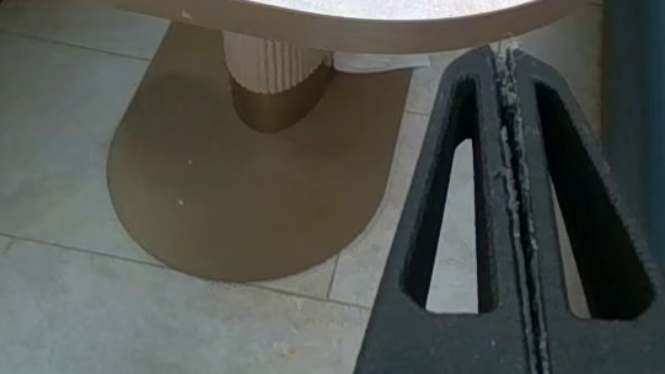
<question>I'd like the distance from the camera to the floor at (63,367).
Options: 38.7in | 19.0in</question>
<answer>38.7in</answer>
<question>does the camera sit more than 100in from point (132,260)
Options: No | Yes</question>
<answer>No</answer>
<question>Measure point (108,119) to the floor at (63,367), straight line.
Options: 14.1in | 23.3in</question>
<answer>14.1in</answer>
